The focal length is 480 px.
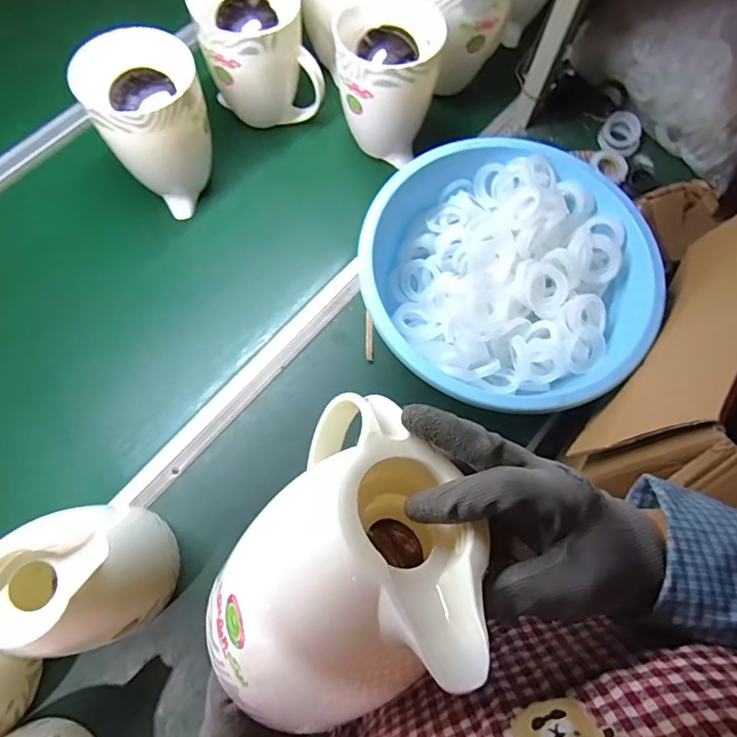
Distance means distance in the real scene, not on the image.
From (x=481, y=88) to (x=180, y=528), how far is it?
0.933m

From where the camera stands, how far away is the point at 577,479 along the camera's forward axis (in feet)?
0.849

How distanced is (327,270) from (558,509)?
70.0cm

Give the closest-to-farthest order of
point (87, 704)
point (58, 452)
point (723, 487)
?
point (723, 487) < point (87, 704) < point (58, 452)

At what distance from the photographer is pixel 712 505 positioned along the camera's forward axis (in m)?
0.299

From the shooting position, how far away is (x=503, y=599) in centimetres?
24.4

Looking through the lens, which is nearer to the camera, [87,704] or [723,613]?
[723,613]

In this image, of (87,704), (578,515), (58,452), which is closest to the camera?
(578,515)

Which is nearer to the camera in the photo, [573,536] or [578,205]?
[573,536]

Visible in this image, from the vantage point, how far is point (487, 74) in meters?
0.920

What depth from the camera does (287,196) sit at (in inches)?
32.66

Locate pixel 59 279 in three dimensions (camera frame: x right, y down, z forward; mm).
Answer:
(-477, -138, 746)

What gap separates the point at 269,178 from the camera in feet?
2.676

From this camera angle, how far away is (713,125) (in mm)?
779

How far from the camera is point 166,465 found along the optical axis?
0.638 m

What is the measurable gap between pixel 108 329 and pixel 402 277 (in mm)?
480

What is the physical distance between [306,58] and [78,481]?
2.366ft

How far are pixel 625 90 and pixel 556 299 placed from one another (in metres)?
0.463

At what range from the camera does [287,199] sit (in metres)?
0.832

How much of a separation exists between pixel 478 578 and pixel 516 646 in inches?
4.17

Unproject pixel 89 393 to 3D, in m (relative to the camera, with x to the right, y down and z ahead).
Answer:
(-0.441, 0.039, 0.763)

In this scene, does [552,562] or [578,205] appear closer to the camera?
[552,562]

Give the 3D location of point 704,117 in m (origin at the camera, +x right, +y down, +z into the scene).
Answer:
(0.541, -0.405, 0.779)
